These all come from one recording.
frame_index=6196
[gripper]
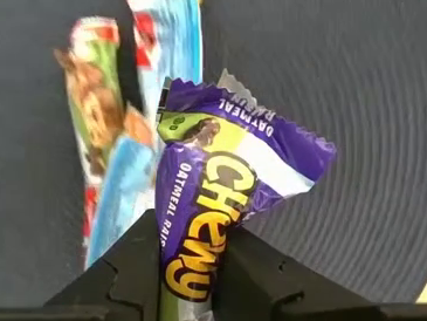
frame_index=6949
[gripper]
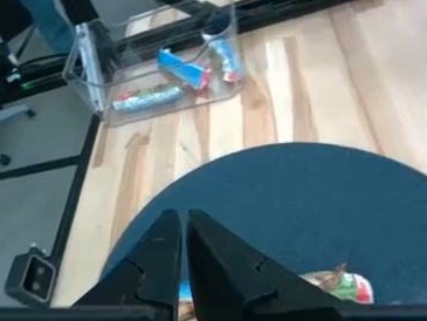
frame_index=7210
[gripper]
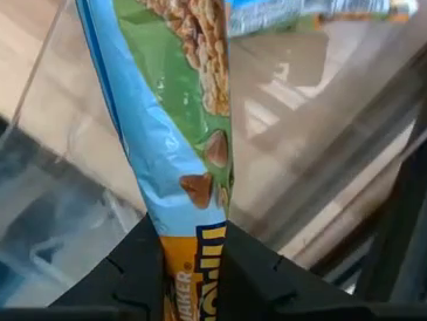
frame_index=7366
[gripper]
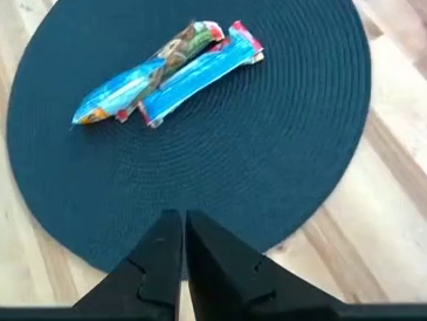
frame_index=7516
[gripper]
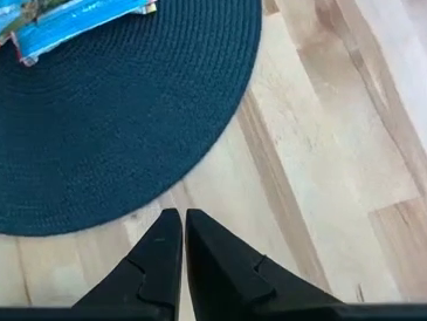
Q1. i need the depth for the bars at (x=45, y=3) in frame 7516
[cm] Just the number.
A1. 29.0

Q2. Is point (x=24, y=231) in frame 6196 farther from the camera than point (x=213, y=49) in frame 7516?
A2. Nope.

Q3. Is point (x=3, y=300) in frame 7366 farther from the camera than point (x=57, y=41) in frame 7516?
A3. Yep.

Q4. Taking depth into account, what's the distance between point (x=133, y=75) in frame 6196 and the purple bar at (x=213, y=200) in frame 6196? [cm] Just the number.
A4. 13.7

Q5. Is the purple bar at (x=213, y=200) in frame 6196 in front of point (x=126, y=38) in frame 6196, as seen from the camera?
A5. Yep.

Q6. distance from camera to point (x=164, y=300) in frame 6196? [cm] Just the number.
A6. 8.6

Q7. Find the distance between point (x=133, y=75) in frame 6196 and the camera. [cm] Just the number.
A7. 20.3

